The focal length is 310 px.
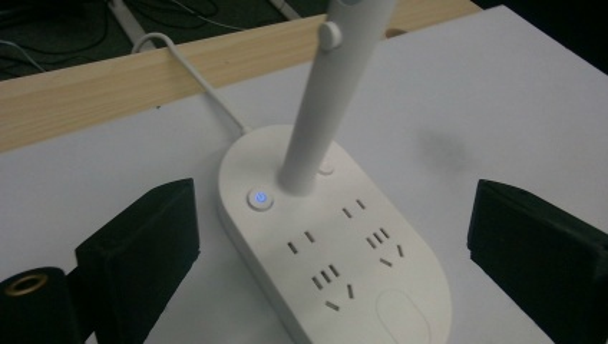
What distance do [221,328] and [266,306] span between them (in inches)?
1.11

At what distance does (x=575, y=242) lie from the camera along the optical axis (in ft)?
0.204

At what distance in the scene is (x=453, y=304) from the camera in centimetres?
21.9

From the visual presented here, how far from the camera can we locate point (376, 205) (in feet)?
0.684

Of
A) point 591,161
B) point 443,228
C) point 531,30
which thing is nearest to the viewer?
point 443,228

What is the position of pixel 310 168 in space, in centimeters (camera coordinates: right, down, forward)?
(0.4, -0.2, 17.8)

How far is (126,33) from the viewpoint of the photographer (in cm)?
126.9

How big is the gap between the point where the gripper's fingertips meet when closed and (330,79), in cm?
4.7

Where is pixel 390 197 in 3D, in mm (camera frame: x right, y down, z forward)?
(71, 20, 257)

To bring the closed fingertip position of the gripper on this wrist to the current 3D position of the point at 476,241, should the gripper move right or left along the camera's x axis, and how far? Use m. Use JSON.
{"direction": "right", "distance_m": 0.040}

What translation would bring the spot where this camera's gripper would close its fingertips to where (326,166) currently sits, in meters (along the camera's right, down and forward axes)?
(0.005, -0.011, 0.101)

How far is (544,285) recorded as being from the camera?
6.9 centimetres

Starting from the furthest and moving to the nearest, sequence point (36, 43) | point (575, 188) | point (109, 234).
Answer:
point (36, 43) > point (575, 188) > point (109, 234)

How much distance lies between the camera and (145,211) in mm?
74

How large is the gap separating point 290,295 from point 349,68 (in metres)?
0.118

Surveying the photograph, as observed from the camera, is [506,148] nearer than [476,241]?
No

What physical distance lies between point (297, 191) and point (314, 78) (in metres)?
0.082

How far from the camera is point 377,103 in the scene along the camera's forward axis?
1.034 ft

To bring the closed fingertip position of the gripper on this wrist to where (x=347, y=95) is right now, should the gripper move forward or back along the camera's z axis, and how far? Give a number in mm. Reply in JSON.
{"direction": "forward", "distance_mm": 20}

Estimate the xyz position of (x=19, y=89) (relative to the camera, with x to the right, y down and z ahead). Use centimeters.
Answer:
(-23.9, -7.0, 26.0)

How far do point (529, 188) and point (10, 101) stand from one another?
0.466 metres

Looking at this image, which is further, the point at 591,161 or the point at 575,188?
the point at 591,161

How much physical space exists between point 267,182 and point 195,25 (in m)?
1.499

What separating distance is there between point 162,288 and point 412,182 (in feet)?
0.768

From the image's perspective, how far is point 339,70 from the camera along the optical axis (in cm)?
12.2

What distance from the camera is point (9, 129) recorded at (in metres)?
0.239
